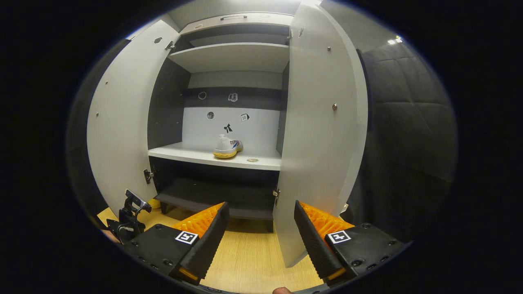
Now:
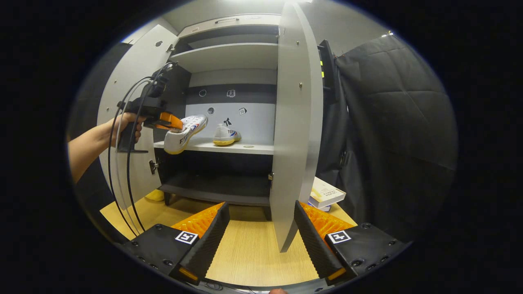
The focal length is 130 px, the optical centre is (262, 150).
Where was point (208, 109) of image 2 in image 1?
[207, 113]
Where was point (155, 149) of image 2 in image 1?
[150, 158]
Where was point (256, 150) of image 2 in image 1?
[261, 166]
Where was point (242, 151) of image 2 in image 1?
[245, 166]
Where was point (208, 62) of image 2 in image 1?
[210, 62]
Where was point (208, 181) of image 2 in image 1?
[206, 191]
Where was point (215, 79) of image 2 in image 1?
[216, 80]
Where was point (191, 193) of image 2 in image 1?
[189, 206]
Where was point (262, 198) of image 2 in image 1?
[265, 212]
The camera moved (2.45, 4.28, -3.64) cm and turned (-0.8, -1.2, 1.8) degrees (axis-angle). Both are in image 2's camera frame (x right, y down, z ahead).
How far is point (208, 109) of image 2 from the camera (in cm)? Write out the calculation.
Match in image 1: (207, 113)
Lens distortion: too large to triangulate
Depth by eye ≈ 60.3 cm
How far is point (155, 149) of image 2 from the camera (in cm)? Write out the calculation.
Match in image 1: (150, 158)
Lens distortion: too large to triangulate
Depth by eye ≈ 38.5 cm
